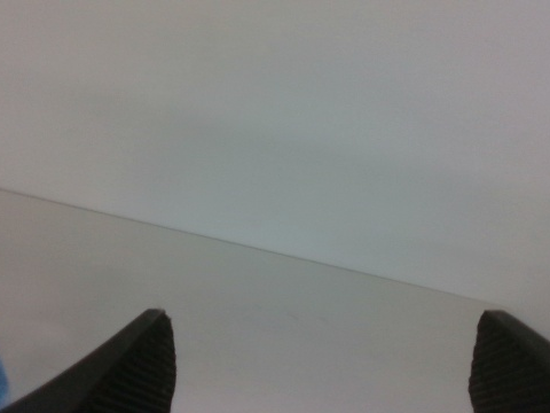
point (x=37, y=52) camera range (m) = 0.535
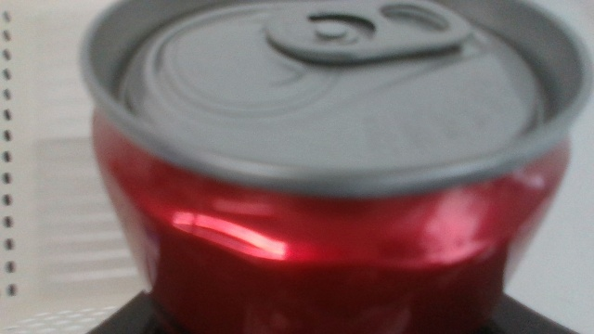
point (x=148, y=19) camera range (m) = 0.336
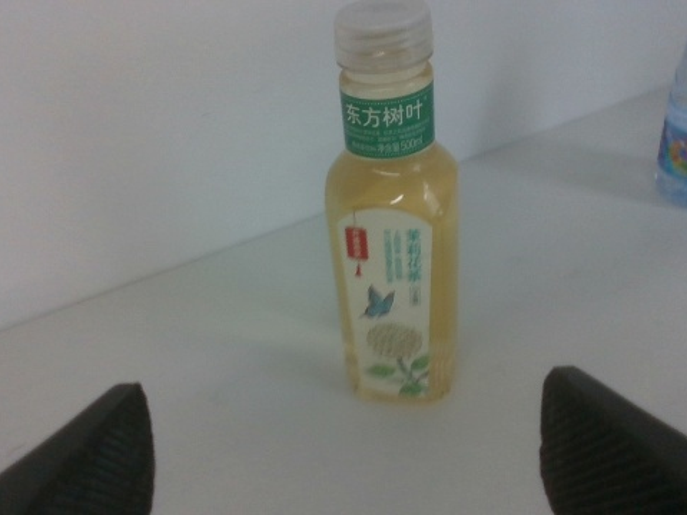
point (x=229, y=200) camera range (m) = 0.490
